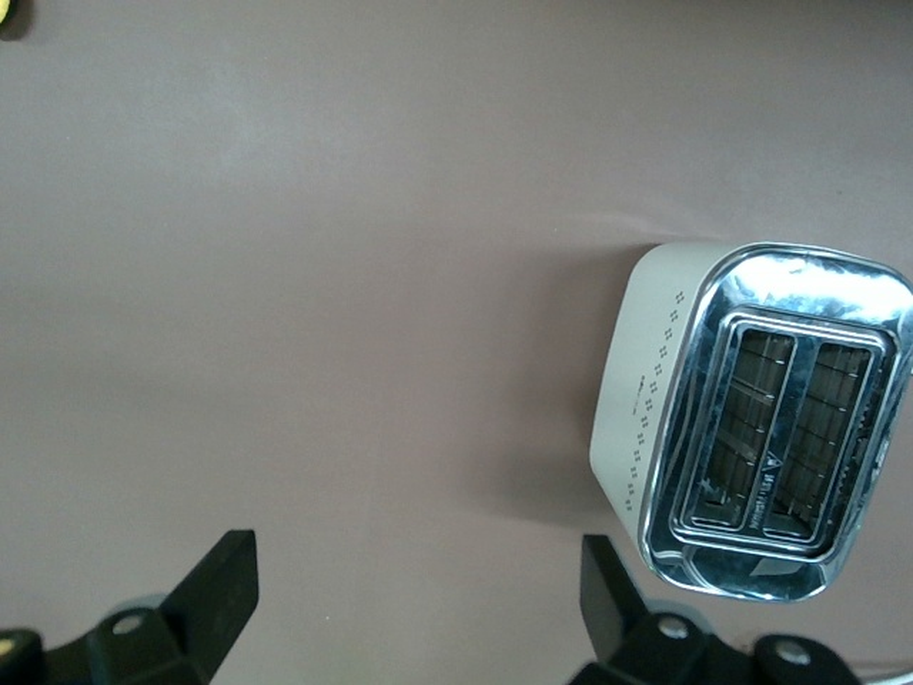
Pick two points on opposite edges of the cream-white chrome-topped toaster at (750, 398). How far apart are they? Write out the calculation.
Actual size ~ 24.9 cm
Opposite edges: (703, 590), (789, 244)
Size in the image = sqrt((789 - 703)**2 + (590 - 244)**2) = 357 px
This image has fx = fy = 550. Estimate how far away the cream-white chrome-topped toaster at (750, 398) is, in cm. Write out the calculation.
Depth = focal length * actual size / size in the image = 550 * 24.9 / 357 = 38.4 cm
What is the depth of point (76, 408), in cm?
54.4
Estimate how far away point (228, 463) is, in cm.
55.6
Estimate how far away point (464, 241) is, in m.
0.516
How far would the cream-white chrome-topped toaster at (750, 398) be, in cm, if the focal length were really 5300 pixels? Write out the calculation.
Depth = focal length * actual size / size in the image = 5300 * 24.9 / 357 = 369.7 cm
